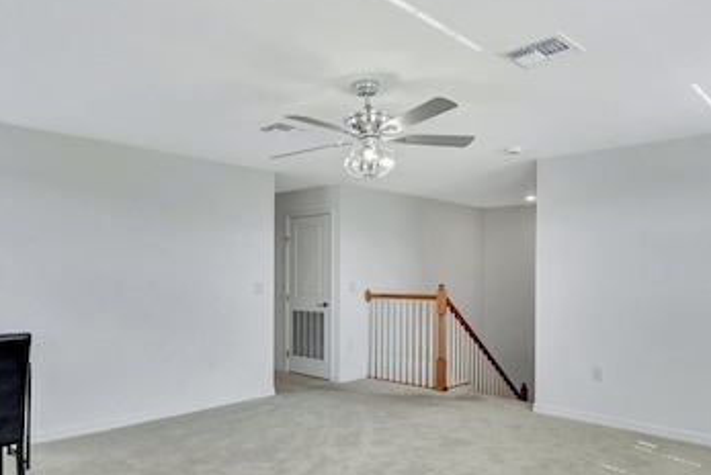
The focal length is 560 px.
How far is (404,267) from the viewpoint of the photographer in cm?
781

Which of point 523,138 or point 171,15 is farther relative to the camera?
point 523,138

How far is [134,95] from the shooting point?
11.8 feet

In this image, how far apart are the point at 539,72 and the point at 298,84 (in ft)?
4.51

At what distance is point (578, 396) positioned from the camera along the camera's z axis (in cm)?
528

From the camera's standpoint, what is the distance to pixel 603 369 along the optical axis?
515 cm

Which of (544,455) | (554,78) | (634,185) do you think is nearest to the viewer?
(554,78)

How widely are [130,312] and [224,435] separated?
1.38 m

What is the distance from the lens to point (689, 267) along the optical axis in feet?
15.7

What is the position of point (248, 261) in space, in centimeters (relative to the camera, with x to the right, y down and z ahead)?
(-115, 26, 591)

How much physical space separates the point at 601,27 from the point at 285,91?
1.75 metres

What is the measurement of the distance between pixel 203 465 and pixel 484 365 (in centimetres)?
498

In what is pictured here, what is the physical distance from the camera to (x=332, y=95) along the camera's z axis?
3605mm

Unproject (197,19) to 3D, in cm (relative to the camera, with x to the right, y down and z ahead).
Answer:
(-72, -98, 258)

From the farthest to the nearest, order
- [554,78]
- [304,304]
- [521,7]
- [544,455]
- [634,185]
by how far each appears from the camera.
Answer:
[304,304] → [634,185] → [544,455] → [554,78] → [521,7]

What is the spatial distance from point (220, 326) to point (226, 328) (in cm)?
8

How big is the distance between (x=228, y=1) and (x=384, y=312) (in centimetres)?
539

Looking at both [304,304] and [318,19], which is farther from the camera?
[304,304]

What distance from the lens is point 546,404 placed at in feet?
17.9

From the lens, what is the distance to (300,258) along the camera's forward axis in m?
7.38

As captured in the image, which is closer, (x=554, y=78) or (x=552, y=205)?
(x=554, y=78)

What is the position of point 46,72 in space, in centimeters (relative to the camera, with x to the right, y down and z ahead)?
(-178, -93, 319)

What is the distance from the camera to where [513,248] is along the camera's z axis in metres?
9.06
